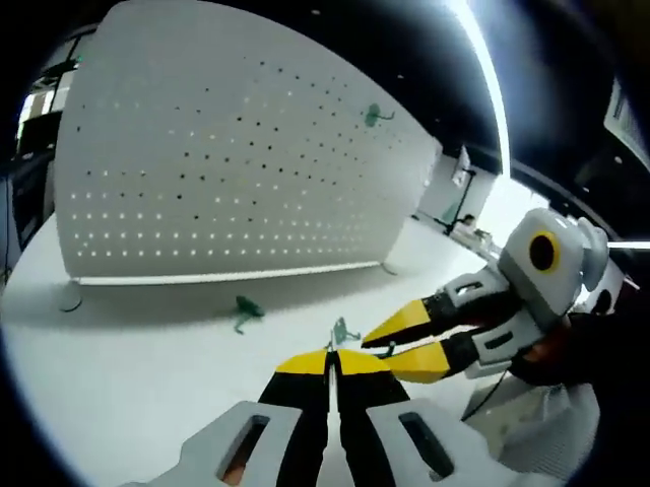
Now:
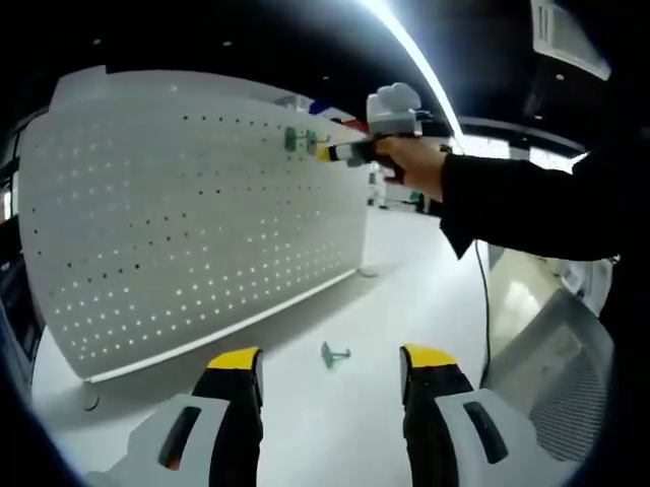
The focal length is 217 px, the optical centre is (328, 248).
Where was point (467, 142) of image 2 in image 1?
[511, 187]
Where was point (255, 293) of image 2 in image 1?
[273, 248]
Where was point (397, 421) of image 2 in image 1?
hidden
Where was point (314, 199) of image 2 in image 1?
[365, 176]
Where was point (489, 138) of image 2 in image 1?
[533, 190]
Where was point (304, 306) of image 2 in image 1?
[318, 279]
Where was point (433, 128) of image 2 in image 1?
[483, 159]
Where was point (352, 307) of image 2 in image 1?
[366, 296]
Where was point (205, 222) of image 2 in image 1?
[255, 156]
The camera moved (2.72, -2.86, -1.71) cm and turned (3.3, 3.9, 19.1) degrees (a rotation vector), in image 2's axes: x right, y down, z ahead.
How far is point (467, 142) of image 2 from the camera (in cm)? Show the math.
Same point in image 1: (511, 187)
Lens distortion: too large to triangulate
Estimated depth ≈ 402.5 cm
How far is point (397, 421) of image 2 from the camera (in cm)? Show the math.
Same point in image 1: hidden, so can't triangulate
Estimated depth ≈ 18.1 cm
